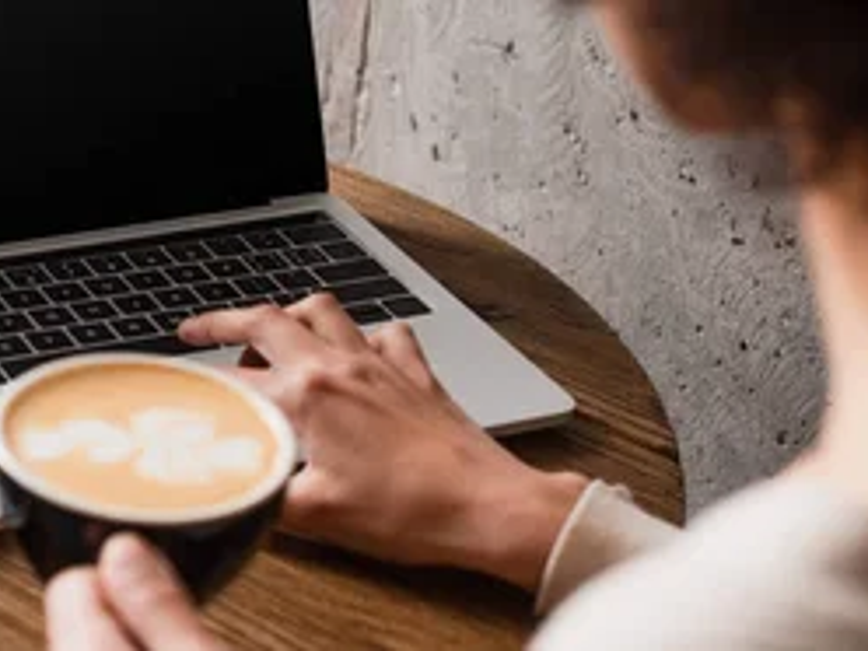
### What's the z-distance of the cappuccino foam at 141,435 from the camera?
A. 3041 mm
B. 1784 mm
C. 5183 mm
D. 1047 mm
D.

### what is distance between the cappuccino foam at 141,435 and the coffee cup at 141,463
16 mm

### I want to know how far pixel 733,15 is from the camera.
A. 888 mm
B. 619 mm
A.

